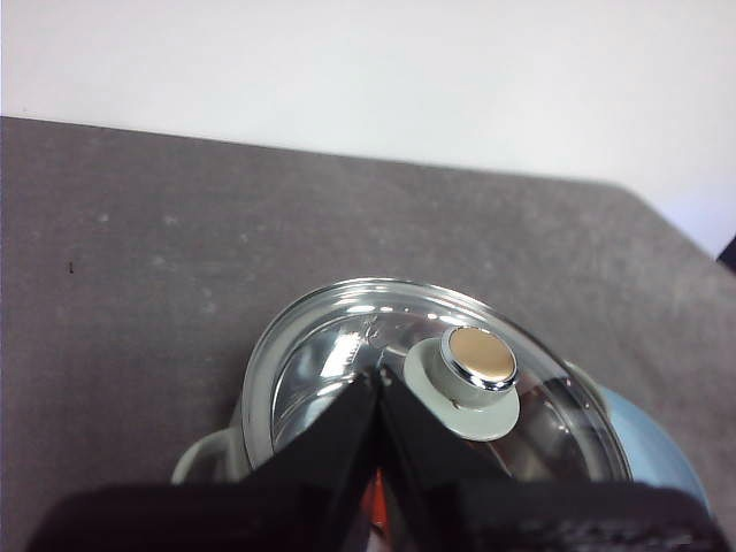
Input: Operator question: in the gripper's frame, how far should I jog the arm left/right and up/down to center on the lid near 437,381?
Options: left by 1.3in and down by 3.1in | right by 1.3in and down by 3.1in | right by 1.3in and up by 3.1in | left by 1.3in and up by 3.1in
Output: right by 1.3in and down by 3.1in
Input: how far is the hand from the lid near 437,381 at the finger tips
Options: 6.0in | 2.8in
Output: 6.0in
